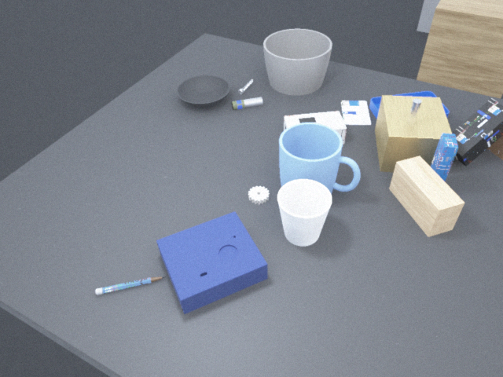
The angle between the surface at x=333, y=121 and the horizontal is 0°.
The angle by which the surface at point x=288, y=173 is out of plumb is 2°.
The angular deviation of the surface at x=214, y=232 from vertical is 90°.
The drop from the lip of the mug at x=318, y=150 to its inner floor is 10 cm.
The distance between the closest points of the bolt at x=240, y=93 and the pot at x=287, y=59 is 4 cm.
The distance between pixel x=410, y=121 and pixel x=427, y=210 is 17 cm.
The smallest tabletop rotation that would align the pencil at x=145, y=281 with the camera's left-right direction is 14°.
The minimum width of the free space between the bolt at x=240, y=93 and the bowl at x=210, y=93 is 3 cm.
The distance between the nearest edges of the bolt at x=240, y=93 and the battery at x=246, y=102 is 4 cm.
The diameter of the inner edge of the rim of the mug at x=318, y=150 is 9 cm.
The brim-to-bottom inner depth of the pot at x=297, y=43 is 9 cm.
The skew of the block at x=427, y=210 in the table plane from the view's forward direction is 16°.
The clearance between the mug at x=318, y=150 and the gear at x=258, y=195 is 2 cm.
